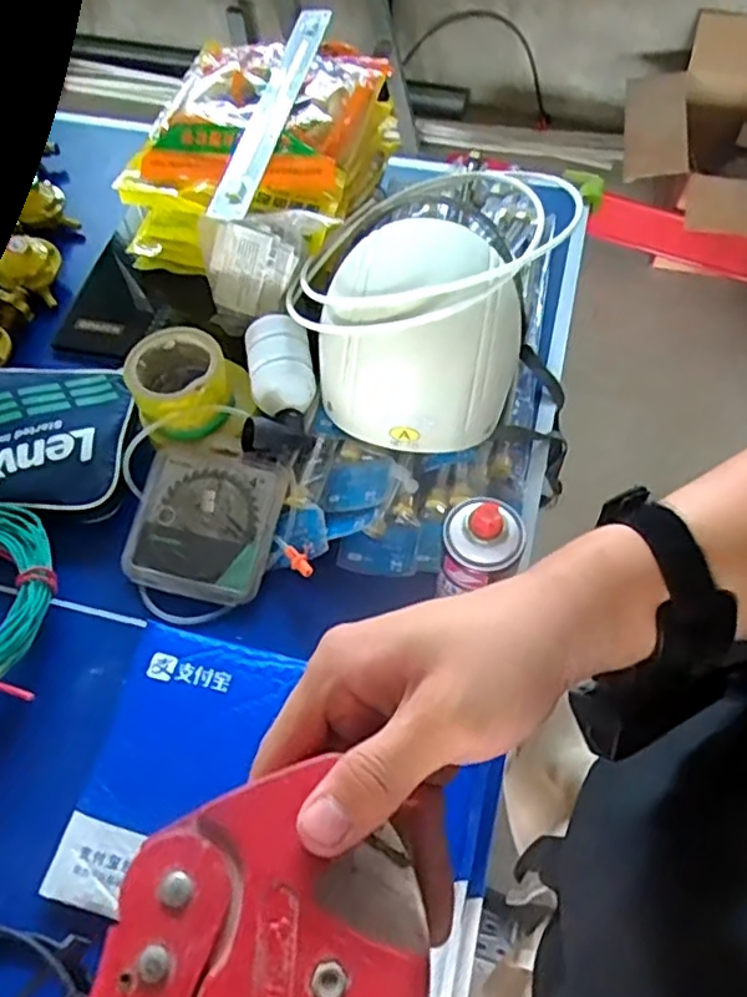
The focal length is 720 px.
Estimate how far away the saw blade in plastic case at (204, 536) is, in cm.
71.6
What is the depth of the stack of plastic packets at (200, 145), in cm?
87.5
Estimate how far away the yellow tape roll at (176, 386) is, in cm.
74.2
